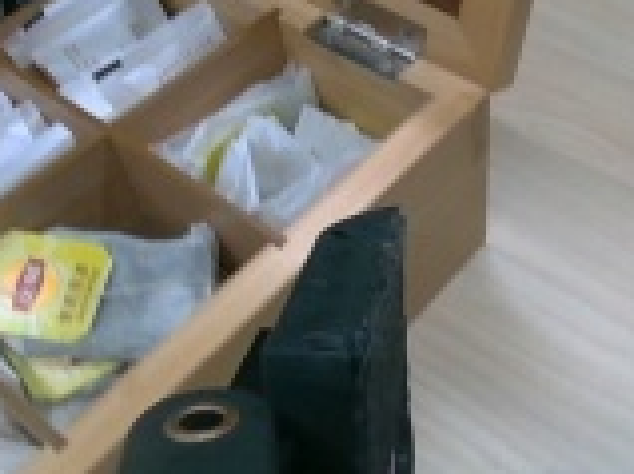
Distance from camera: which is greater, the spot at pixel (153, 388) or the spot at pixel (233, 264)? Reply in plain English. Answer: Probably the spot at pixel (233, 264).
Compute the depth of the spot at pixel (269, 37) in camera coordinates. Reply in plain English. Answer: About 0.294 m from the camera.
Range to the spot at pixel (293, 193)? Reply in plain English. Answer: Roughly 0.255 m.
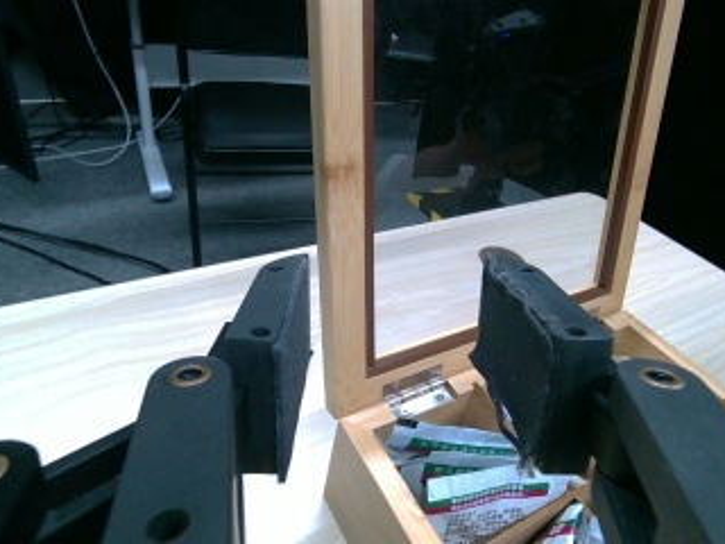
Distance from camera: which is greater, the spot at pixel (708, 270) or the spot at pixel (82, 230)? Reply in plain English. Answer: Probably the spot at pixel (82, 230).
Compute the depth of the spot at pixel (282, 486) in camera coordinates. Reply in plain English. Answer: About 0.285 m from the camera.
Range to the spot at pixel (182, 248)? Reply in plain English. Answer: Roughly 1.433 m.
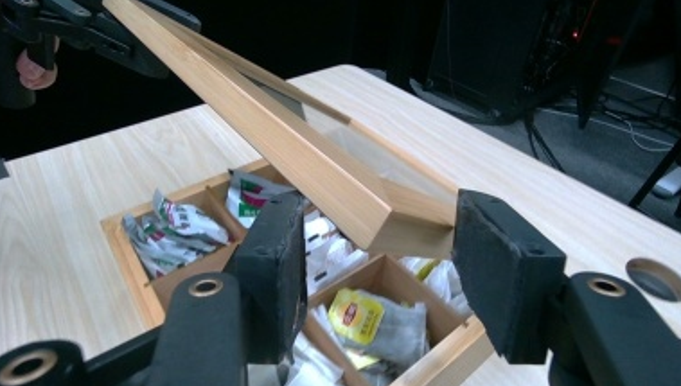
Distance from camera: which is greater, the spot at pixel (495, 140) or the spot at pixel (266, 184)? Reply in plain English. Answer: Probably the spot at pixel (495, 140).
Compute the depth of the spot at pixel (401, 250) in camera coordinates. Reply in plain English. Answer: About 0.091 m from the camera.
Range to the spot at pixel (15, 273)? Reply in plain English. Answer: Roughly 0.341 m.
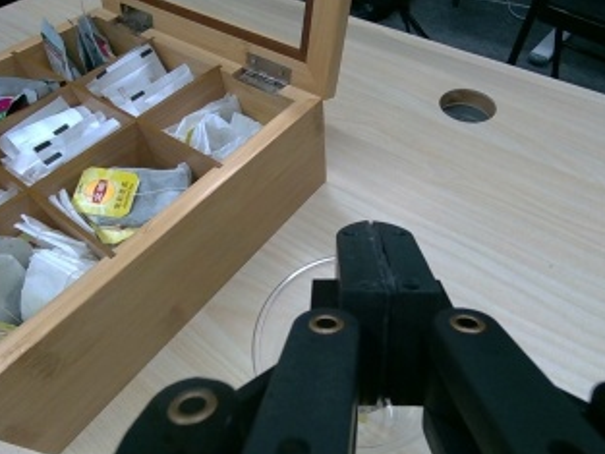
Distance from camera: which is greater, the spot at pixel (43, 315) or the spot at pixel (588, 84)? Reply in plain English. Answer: Probably the spot at pixel (588, 84).
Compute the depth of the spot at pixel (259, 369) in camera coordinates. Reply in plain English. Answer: About 0.234 m from the camera.
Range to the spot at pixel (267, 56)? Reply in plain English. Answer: Roughly 0.276 m.
